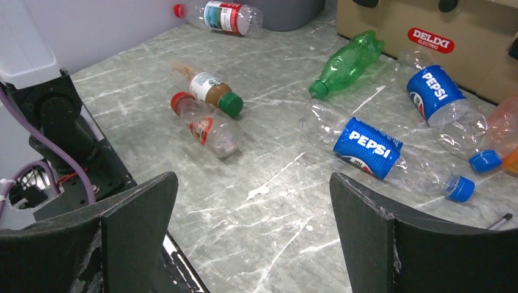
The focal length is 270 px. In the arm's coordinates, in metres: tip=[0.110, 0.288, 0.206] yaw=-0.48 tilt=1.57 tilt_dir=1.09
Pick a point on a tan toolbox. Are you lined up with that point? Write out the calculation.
Tan toolbox: pixel (468, 35)
Spot straight below the gripper: (277, 273)
Offset right in the image ≈ 0.306 m
Offset up in the image ≈ 0.304 m
Image right, in the arm's axes = (cos(yaw), sin(yaw)) = (cos(-0.48), sin(-0.48)) = (0.887, -0.462)
Image up, in the arm's axes = (-sin(yaw), cos(yaw)) = (0.462, 0.887)
Move = offset right × image right + offset up × image up = 0.306 × (0.887, -0.462) + 0.304 × (0.462, 0.887) = (0.412, 0.128) m
Goal = tip + move = (0.110, 0.288) + (0.412, 0.128) = (0.522, 0.416) m
Length of the move = √(0.412² + 0.128²) = 0.431 m
Lined up (within 0.02 m)? 0.431 ≥ 0.02, so no
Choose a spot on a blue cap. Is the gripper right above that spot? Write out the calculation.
Blue cap: pixel (486, 161)
Spot straight below the gripper: (277, 273)
Offset right in the image ≈ 0.272 m
Offset up in the image ≈ 0.119 m
Image right, in the arm's axes = (cos(yaw), sin(yaw)) = (cos(-0.48), sin(-0.48)) = (0.887, -0.462)
Image up, in the arm's axes = (-sin(yaw), cos(yaw)) = (0.462, 0.887)
Move = offset right × image right + offset up × image up = 0.272 × (0.887, -0.462) + 0.119 × (0.462, 0.887) = (0.296, -0.020) m
Goal = tip + move = (0.110, 0.288) + (0.296, -0.020) = (0.406, 0.268) m
Length of the move = √(0.296² + (-0.020)²) = 0.297 m
Lined up (within 0.02 m)? 0.297 ≥ 0.02, so no
